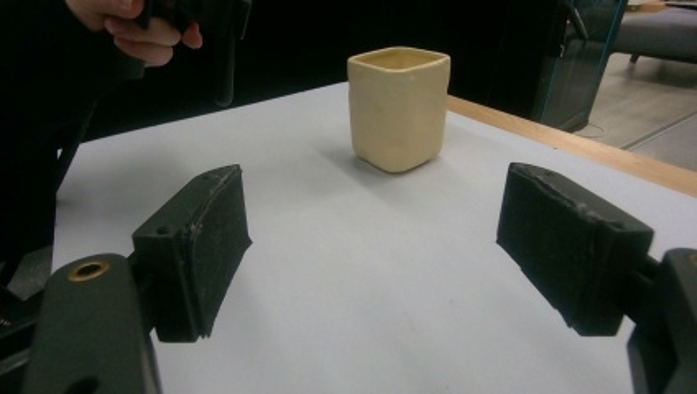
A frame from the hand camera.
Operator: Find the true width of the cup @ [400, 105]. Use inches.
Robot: 4.0 inches, roughly.
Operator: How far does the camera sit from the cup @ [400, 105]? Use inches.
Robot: Looks like 13.1 inches.
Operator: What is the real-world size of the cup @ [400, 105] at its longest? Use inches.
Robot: Around 5.6 inches, longest side.
